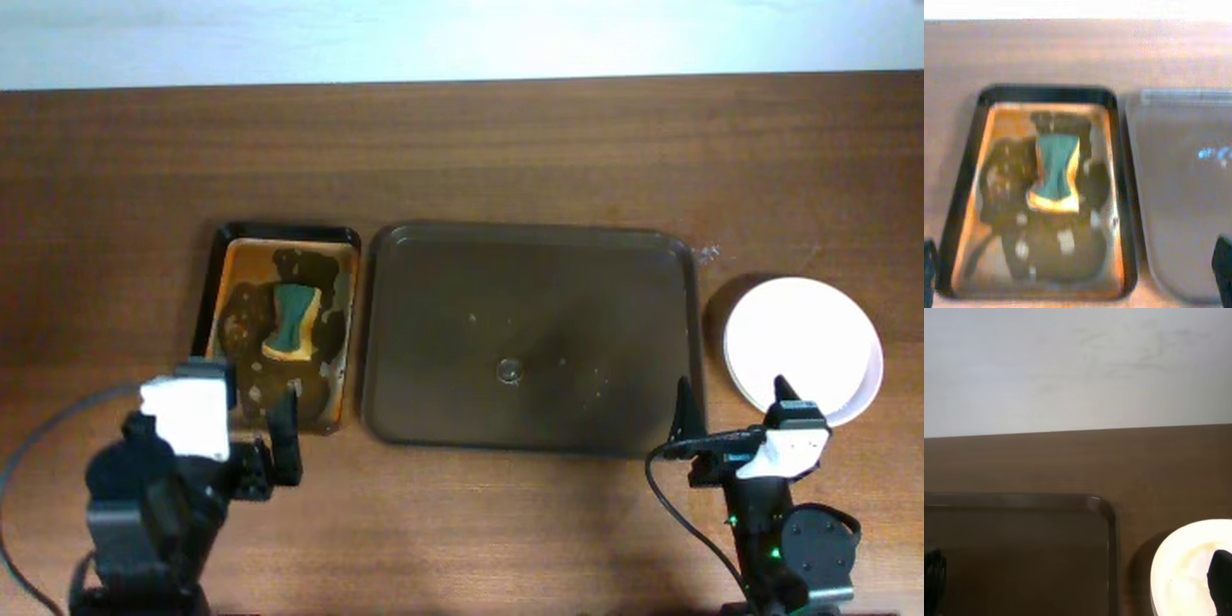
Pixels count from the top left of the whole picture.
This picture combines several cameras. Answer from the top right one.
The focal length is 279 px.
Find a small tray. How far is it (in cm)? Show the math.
Pixel: (970, 197)
Edge pixels: (954, 192), (1125, 194)
Span in pixels = sqrt((1125 - 954)^2 + (194 - 192)^2) = 171 px
True span: about 19.8 cm
Distance from the camera = focal length * true span / span in pixels = 279 * 19.8 / 171 = 32.3 cm
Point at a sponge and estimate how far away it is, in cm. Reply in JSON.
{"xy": [1056, 171], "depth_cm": 32.6}
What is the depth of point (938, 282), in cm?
26.7
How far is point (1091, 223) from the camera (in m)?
0.314
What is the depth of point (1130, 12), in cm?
56.4
